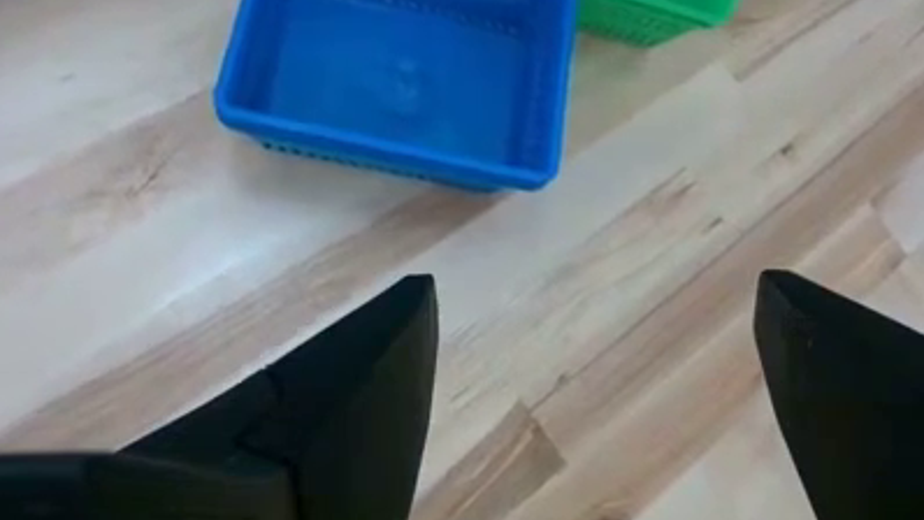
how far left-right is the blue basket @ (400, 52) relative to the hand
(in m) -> Roughly 0.081 meters left for the blue basket @ (400, 52).
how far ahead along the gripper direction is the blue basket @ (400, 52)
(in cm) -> 31.5 centimeters in the pointing direction.
